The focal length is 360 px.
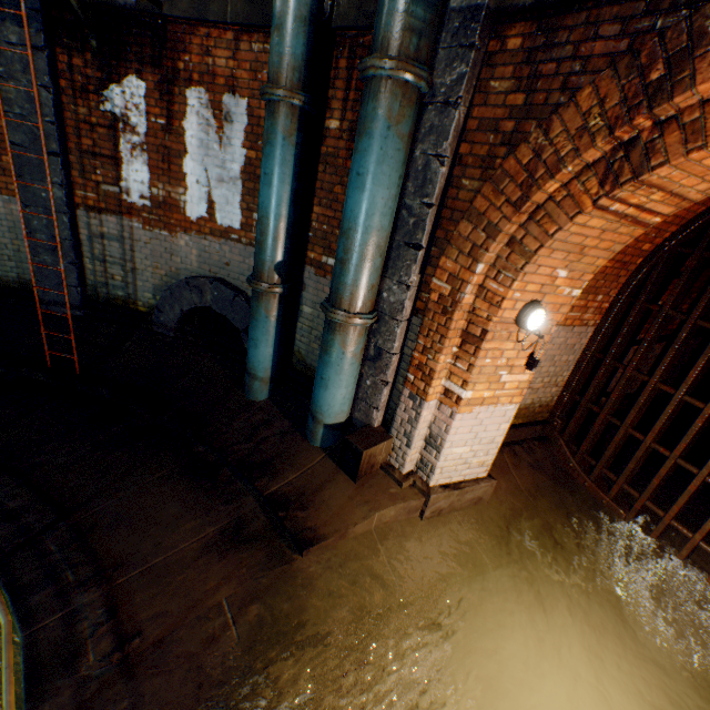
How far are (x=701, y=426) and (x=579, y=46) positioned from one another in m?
4.24

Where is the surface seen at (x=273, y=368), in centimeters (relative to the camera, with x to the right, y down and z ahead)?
(-114, 19, 496)

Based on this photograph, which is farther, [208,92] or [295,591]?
[208,92]

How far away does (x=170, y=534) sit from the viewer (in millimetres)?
3369

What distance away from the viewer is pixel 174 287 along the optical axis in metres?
5.55

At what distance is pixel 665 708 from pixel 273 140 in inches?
253

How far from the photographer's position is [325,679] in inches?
109

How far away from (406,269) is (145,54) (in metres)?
4.48

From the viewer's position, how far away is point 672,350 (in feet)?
14.1

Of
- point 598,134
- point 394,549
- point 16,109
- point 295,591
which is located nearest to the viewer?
point 598,134

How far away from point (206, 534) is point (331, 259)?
10.9ft

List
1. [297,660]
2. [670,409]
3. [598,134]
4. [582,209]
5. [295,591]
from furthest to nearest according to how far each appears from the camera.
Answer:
1. [670,409]
2. [295,591]
3. [297,660]
4. [582,209]
5. [598,134]

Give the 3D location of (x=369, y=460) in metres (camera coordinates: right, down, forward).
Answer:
(0.17, 1.21, 4.06)

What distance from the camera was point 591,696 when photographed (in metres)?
3.03

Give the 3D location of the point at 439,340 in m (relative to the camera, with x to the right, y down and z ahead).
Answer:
(0.84, -0.15, 3.52)

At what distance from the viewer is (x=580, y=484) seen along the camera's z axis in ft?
17.3

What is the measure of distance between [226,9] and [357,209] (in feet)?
9.96

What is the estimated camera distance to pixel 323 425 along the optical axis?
14.3ft

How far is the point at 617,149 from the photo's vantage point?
7.68 ft

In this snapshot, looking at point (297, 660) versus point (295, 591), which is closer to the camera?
point (297, 660)

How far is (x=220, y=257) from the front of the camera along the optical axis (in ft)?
17.5

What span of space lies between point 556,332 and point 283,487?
13.2 ft

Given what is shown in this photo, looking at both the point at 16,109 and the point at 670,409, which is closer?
the point at 670,409
